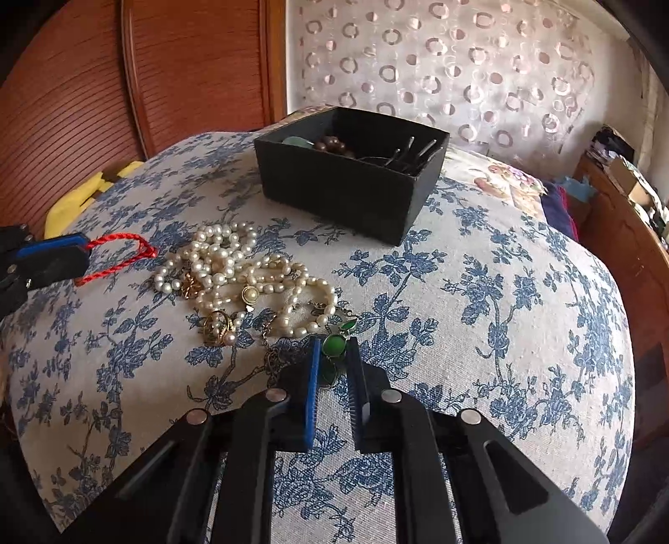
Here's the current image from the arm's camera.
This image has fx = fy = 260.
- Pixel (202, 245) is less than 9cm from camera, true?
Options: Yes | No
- No
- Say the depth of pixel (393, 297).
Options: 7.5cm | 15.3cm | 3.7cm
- 15.3cm
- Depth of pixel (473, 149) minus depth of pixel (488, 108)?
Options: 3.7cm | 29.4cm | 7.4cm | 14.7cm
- 29.4cm
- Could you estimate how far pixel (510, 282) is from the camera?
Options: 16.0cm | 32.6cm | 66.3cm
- 16.0cm
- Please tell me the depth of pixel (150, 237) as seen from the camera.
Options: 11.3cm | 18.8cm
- 18.8cm
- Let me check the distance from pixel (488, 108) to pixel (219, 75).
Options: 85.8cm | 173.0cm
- 173.0cm
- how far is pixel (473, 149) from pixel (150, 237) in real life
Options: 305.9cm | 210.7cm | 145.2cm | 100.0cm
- 210.7cm
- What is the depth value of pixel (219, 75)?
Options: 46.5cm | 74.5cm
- 74.5cm
